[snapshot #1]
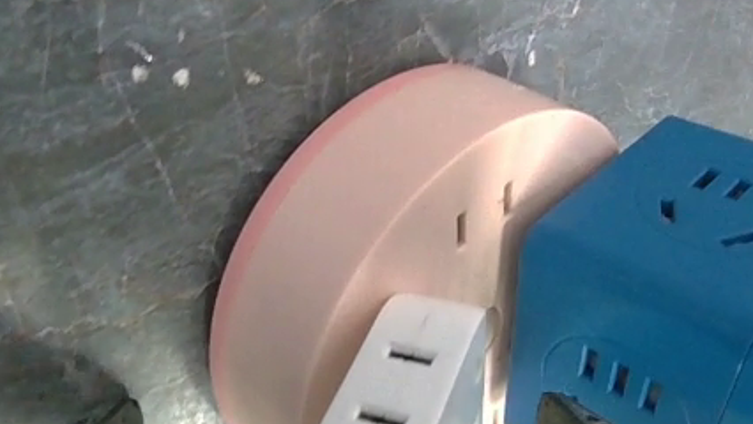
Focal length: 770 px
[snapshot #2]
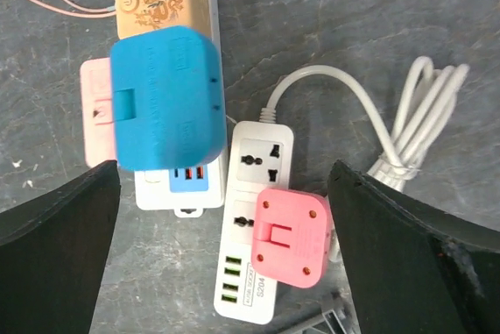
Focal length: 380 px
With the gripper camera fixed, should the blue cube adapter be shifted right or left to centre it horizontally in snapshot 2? right
